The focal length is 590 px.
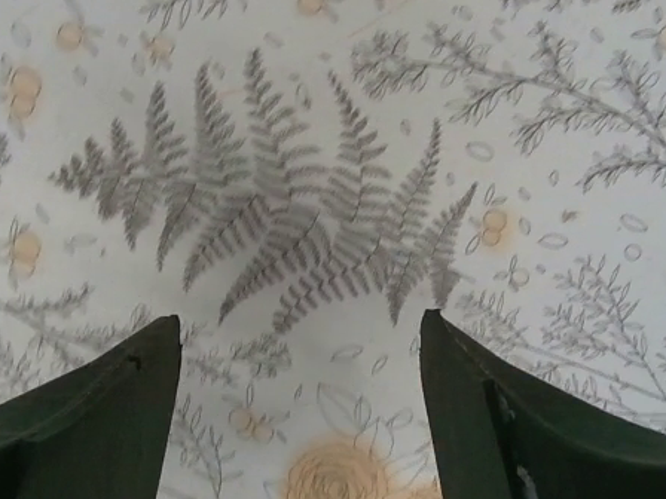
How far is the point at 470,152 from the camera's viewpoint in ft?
0.729

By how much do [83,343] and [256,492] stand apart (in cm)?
9.0

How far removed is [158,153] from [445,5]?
11.9cm

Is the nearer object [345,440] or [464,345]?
[464,345]

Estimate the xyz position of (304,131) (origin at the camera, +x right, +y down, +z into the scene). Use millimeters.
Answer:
(-11, -44, 217)

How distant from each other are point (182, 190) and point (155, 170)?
0.041ft

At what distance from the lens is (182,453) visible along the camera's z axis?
0.227 metres

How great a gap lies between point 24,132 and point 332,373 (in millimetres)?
147

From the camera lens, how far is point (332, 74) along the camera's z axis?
0.707 ft

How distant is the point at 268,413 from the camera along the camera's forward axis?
22.8 cm

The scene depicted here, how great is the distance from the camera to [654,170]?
0.228 meters

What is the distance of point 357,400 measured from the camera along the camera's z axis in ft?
0.754

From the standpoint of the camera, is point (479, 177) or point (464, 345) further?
point (479, 177)

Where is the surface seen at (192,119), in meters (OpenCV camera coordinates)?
(-0.052, -0.048, 0.214)

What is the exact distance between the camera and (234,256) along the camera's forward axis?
0.723 feet

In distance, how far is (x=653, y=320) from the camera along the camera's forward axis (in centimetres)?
23.5

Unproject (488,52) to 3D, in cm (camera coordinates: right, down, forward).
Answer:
(5.7, -7.3, 21.9)

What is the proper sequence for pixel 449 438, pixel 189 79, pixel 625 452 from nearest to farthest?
pixel 625 452
pixel 449 438
pixel 189 79

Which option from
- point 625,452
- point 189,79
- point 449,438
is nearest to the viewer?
point 625,452

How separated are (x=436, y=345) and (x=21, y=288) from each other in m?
0.164

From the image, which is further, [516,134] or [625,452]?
[516,134]

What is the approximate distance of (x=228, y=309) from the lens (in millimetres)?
222

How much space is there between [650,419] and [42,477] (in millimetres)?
239
